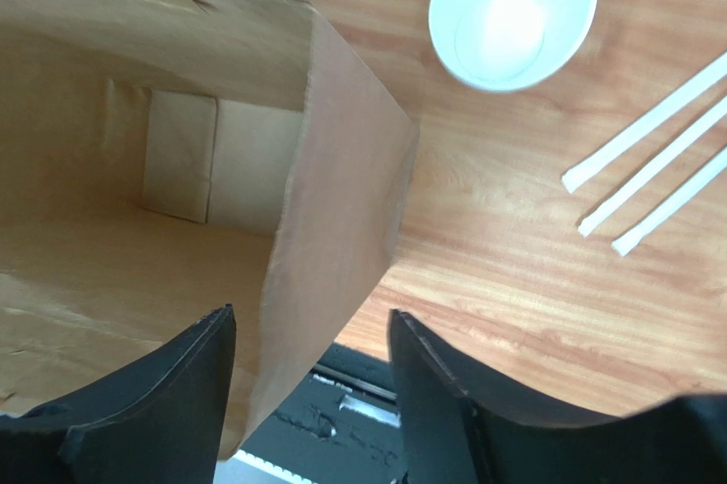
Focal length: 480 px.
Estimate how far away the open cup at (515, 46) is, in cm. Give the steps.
True size: about 7.9 cm
Opposite edges: (433, 46), (579, 46)
Apparent size = 579 - 433 = 146 px
Distance from the camera = focal length * true size / apparent size = 480 * 7.9 / 146 = 26.0 cm
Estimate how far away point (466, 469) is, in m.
0.076
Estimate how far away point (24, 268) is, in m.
0.253
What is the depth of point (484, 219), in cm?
39.4
